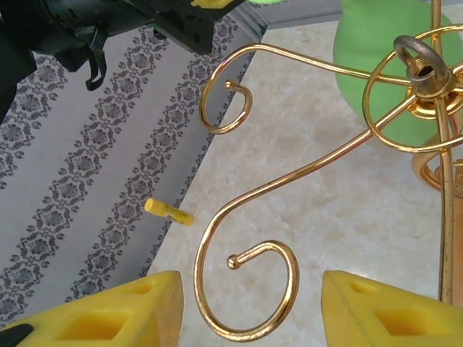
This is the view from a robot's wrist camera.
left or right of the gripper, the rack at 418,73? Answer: right
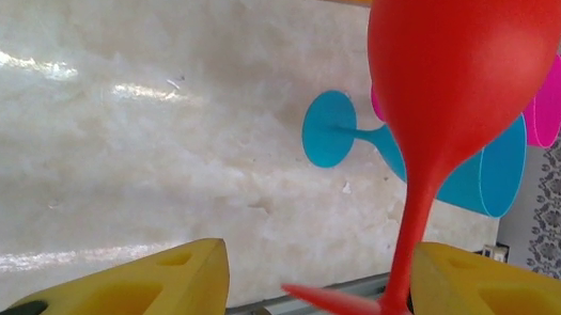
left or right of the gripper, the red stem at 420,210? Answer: right
